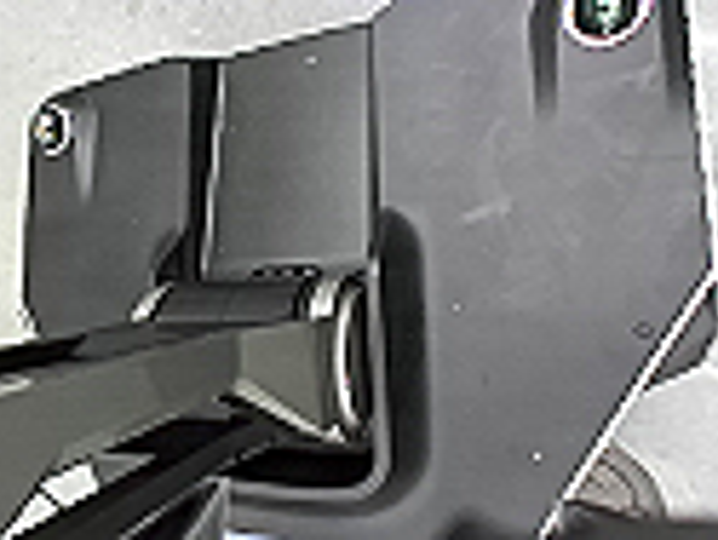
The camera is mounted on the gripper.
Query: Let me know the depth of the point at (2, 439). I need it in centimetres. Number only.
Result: 14.6
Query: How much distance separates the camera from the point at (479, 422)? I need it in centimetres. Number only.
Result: 37.8
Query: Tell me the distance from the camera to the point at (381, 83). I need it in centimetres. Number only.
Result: 43.9
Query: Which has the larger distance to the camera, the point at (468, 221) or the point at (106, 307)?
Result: point at (106, 307)
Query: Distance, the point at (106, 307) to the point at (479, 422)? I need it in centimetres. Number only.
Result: 37.7
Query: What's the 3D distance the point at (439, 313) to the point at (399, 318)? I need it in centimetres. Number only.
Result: 3.0
